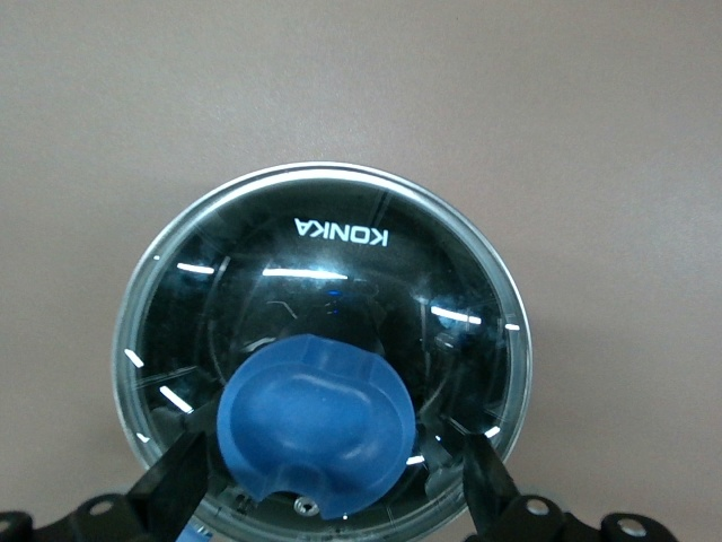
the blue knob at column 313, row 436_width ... 5.9 cm.
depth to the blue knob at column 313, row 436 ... 12.7 cm.
